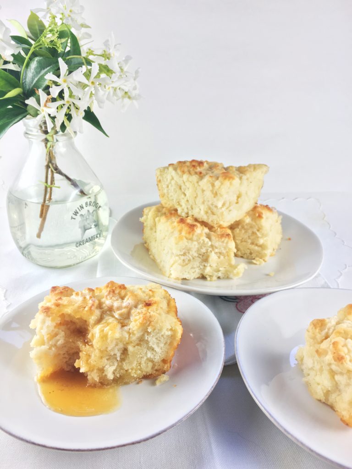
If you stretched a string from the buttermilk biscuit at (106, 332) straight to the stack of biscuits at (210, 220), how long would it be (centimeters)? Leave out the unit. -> 16.8
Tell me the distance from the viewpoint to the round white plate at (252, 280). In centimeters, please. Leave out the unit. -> 50.1
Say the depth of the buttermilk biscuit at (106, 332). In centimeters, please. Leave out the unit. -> 38.6
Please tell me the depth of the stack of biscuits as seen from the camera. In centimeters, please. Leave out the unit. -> 52.1
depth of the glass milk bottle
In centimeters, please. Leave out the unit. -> 50.4
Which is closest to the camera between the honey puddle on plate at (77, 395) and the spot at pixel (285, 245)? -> honey puddle on plate at (77, 395)
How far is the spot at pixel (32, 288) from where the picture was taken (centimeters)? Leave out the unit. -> 50.4
